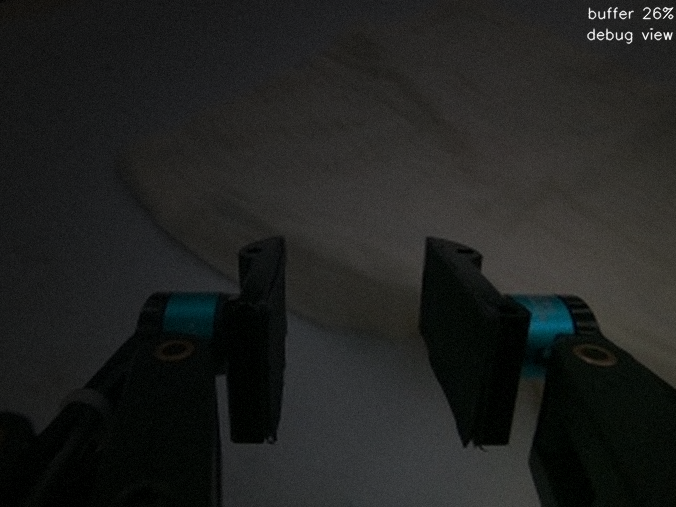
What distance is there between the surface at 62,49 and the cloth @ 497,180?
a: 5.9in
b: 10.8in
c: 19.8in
b: 10.8in

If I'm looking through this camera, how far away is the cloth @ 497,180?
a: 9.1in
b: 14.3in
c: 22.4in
a: 9.1in

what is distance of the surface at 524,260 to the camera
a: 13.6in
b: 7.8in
b: 7.8in

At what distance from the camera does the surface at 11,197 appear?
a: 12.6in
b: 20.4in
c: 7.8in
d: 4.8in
c: 7.8in

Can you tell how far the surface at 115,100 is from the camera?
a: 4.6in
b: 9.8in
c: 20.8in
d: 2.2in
b: 9.8in

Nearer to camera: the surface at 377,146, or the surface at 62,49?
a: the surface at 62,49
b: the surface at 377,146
b: the surface at 377,146

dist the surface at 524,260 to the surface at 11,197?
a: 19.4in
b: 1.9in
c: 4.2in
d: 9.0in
d: 9.0in

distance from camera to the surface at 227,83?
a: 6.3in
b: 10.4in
b: 10.4in

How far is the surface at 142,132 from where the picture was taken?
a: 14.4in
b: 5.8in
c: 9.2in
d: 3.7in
c: 9.2in

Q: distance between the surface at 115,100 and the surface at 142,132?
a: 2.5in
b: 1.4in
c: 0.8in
b: 1.4in

